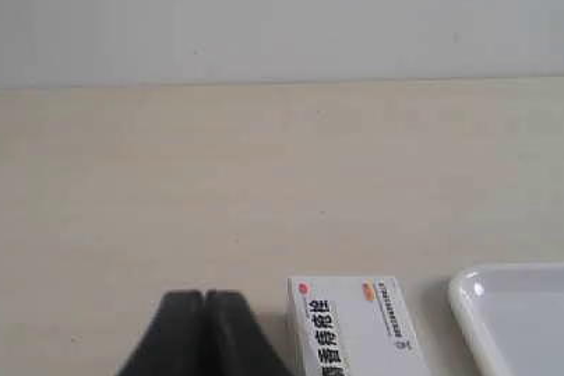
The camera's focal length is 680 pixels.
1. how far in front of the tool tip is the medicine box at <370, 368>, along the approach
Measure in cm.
The medicine box at <370, 368>: 16.3 cm.
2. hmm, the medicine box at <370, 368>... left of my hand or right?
It's right for the medicine box at <370, 368>.
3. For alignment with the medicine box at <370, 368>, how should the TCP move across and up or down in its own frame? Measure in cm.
Move the gripper 7.6 cm right and 13.0 cm down.
